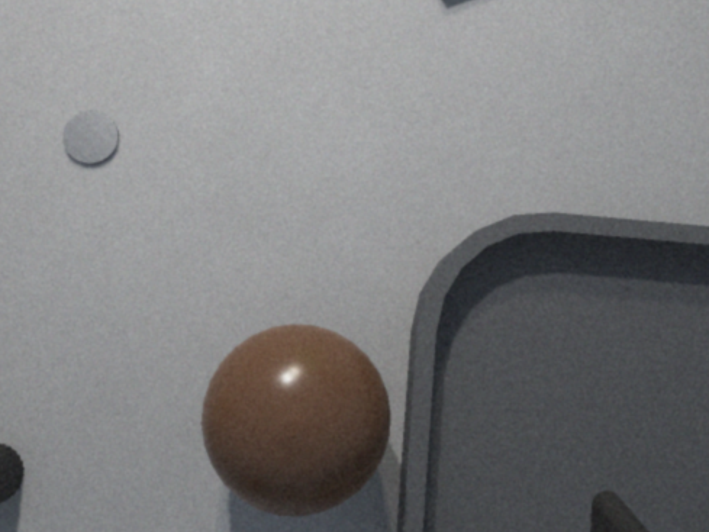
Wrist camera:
(1) What's the distance to the tray near (615, 403) from the camera position (inches)?
Solution: Maybe 10.5 in.
(2) Checking: how far is the surface at (367, 41) from my camera right now (inches)?
Solution: Approximately 11.2 in.
(3) Do you think the coin near (90, 136) or the ball near (296, 419) is closer to the camera?
Solution: Should be the ball.
(4) What's the camera depth reading for the surface at (576, 350) (inches)?
Solution: That's 10.6 in.
(5) Tell me the distance from the viewpoint to the surface at (580, 64). Report lengths in inches.
Solution: Roughly 11.4 in from the viewpoint.
(6) From the camera, how far is the surface at (379, 486) (inches)?
Solution: Around 10.3 in.
(7) How far away does the surface at (52, 524) sit from the point where this was shot (inches)?
Solution: It's 10.0 in away.
